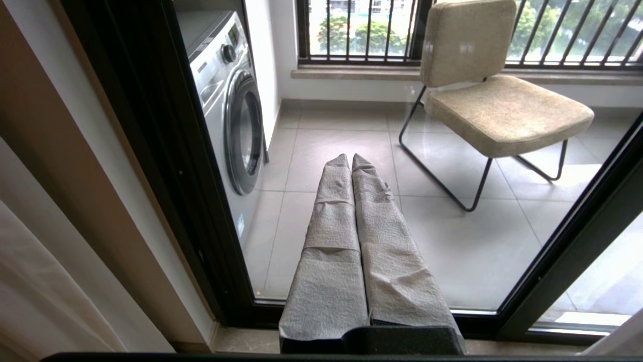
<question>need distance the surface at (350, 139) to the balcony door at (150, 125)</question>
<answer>1.44 meters.</answer>
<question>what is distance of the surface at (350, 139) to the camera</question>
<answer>1.96 meters.</answer>
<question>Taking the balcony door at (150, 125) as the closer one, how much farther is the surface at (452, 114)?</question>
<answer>0.86 meters.</answer>
